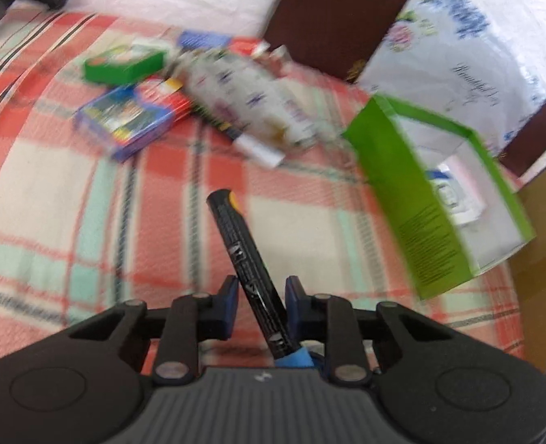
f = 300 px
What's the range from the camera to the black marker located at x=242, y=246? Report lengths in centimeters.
15 cm
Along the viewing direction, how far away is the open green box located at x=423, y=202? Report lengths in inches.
10 in
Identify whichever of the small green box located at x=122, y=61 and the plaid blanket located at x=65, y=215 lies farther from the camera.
The small green box
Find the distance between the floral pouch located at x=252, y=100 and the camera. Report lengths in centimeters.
22 cm
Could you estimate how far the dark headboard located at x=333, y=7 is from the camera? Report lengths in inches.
14 in
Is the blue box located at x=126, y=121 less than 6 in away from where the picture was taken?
No
